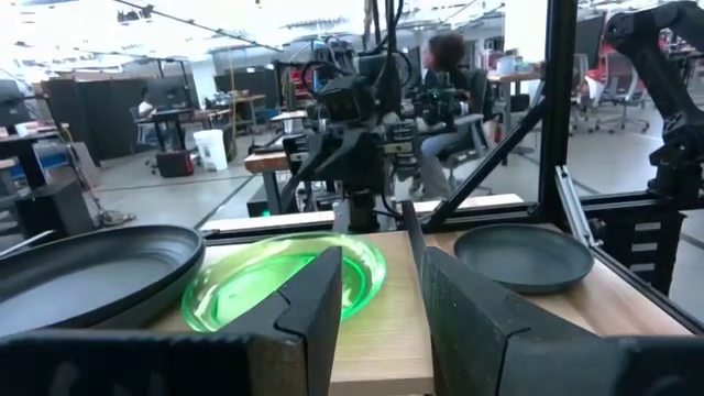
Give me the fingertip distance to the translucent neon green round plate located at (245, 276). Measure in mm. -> 236 mm
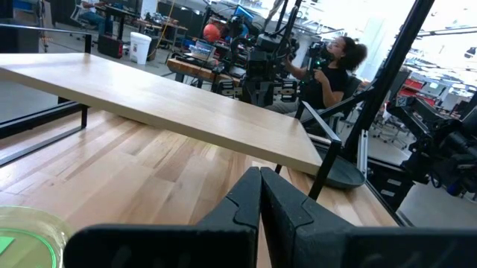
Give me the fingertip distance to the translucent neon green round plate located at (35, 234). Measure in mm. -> 284 mm
